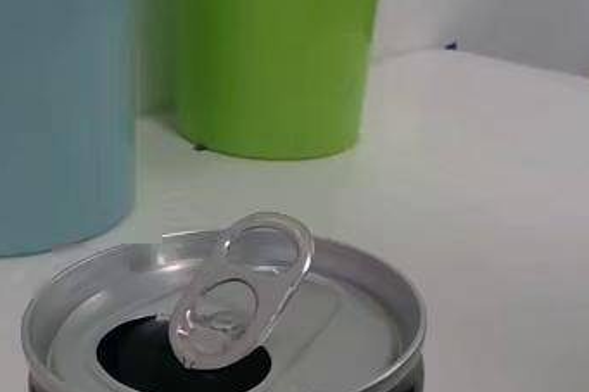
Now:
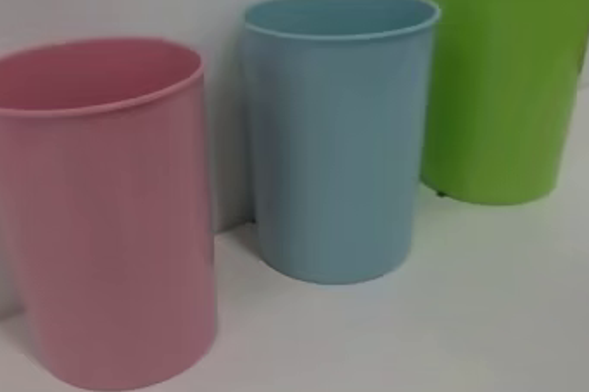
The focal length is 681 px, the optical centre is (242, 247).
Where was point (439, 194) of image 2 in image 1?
[196, 148]
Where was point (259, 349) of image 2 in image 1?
out of view
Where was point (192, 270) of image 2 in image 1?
out of view
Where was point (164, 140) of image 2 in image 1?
out of view
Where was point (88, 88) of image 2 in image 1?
out of view
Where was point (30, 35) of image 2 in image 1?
out of view
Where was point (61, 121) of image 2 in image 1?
out of view
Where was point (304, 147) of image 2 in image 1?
out of view
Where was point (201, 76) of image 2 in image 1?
out of view
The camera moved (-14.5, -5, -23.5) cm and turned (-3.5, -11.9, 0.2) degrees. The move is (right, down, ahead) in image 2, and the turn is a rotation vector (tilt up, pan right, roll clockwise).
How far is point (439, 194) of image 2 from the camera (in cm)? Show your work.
In image 1: (196, 148)
Lens distortion: small
Without the rotation = (196, 148) rotated by (3.5, 11.9, -0.2) degrees = (338, 104)
Shift in x = 338 - 439 = -101 px
Pixels from centre = 338 - 242 = 96 px
Depth = (focal length * move right - pixels from centre * move ahead) / shift = (681 * (-14.5) - 96 * (-23.5)) / (-101) = (-9874.5 - (-2256)) / (-101) = -7618.5 / (-101) = 75.4 cm
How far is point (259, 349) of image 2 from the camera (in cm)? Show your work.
In image 1: out of view, so can't triangulate
Depth ~ 54.2 cm
